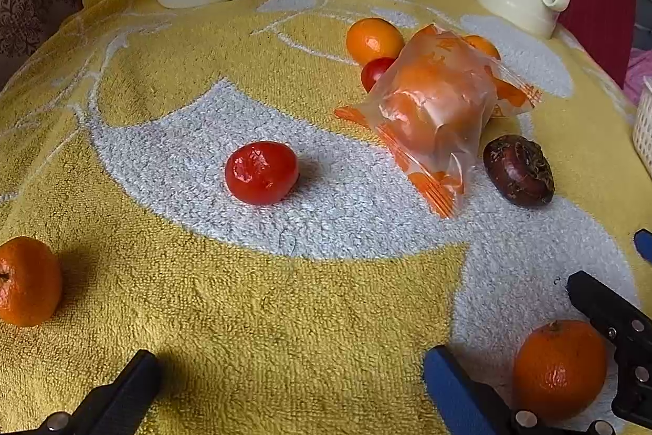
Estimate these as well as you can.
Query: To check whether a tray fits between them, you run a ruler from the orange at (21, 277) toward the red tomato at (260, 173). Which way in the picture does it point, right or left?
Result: right
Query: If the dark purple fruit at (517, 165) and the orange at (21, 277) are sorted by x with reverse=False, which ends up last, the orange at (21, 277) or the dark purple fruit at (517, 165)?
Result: the dark purple fruit
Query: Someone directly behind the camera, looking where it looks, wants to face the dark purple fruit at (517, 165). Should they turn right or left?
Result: right
